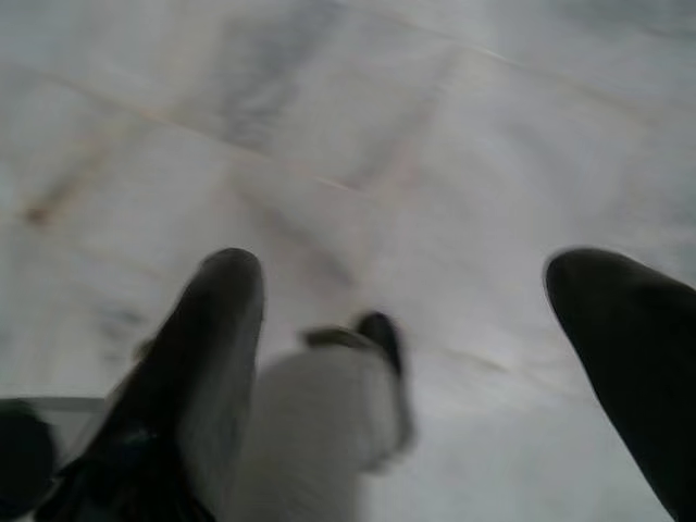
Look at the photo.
<question>Could you estimate how far the spot at pixel column 445, row 324 is from the camera? A rough figure will do. Tell me briefly.</question>
<answer>Approximately 23 inches.</answer>
<question>Check: the spot at pixel column 434, row 268 nearer than 30 inches to camera?</question>
<answer>Yes</answer>
<question>Estimate the camera's range to the spot at pixel column 631, row 246. A rough figure will do. Tell me briefly.</question>
<answer>23 inches.</answer>
<question>What depth does the camera see the spot at pixel column 554, row 262 at? A rough figure will do. Tell me briefly.</question>
<answer>4 inches from the camera.</answer>
